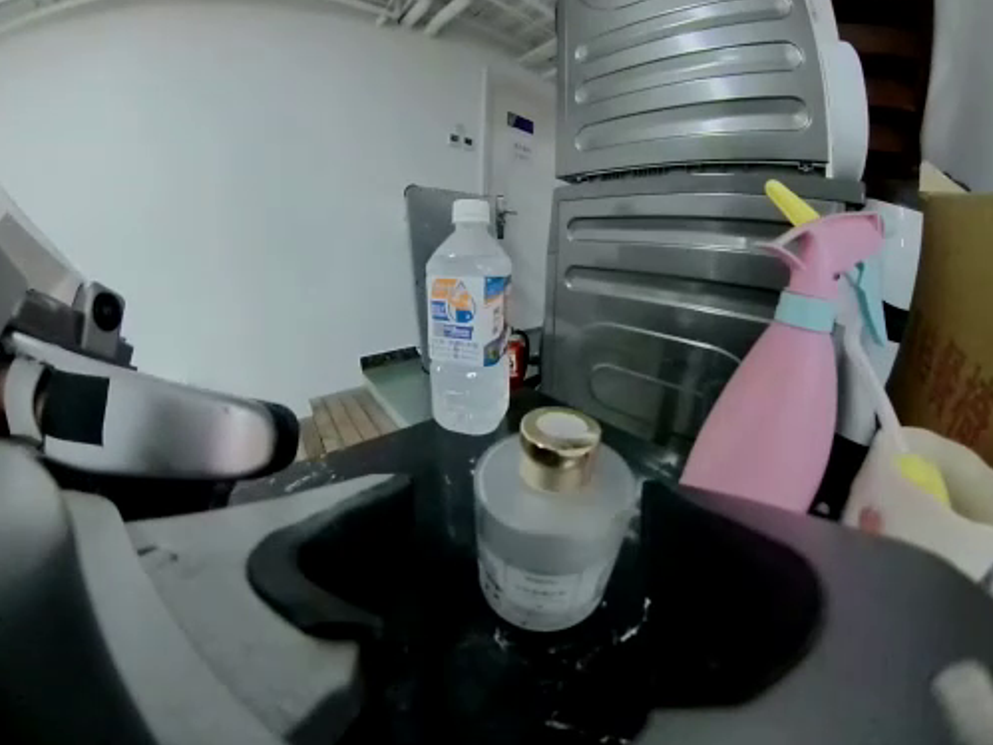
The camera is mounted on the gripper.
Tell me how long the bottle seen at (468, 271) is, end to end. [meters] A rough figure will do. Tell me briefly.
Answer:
close to 0.20 m
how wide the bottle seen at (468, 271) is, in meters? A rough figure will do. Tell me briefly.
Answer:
Just about 0.06 m.
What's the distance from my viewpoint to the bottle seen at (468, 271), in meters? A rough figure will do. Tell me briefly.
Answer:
Close to 0.23 m.
